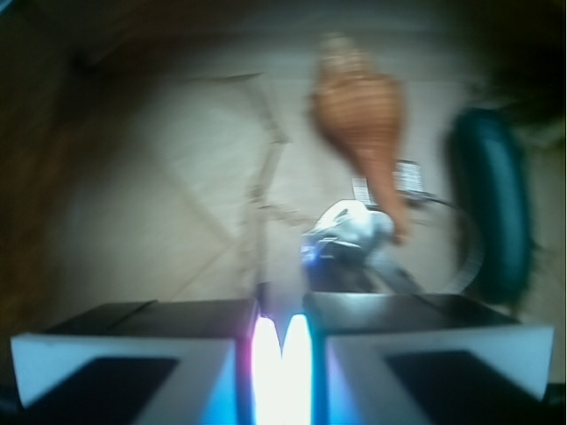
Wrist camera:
Question: What's the depth of the spot at pixel 447,66 in this frame? No need to be exact.
Answer: 12 centimetres

Question: Can you tell how far the spot at pixel 549,275 is from the camera? No need to be exact.
Answer: 11 centimetres

Question: checking depth order, the spot at pixel 125,145 or the spot at pixel 528,270 nearer the camera?
Answer: the spot at pixel 528,270

